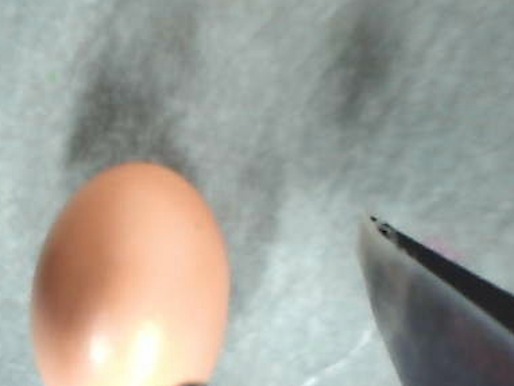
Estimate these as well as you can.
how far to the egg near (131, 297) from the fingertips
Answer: 21 millimeters
